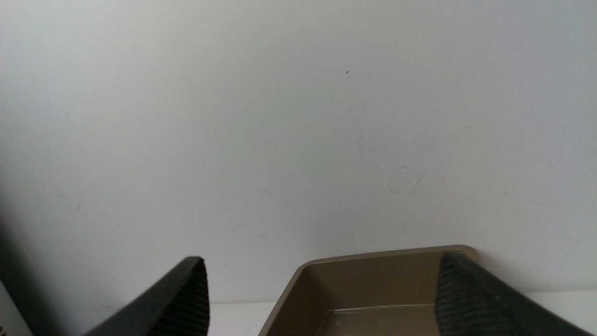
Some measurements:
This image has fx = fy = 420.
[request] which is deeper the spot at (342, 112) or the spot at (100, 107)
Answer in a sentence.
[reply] The spot at (100, 107) sits farther back.
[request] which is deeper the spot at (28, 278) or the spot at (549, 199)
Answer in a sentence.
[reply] The spot at (28, 278) sits farther back.
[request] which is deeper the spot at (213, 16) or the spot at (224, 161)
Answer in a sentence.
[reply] The spot at (224, 161) sits farther back.
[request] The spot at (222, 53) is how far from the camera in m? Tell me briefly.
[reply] Depth: 0.693m.
